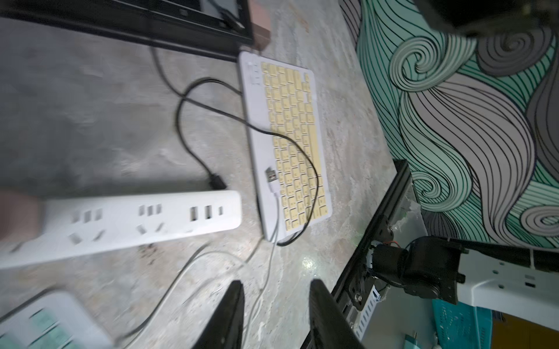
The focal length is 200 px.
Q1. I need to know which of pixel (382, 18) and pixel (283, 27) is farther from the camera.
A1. pixel (382, 18)

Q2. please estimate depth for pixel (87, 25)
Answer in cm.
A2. 17.3

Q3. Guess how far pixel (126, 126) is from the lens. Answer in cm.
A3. 19.0

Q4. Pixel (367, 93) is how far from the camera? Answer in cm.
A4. 47.1

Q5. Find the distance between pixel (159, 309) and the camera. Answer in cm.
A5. 19.5

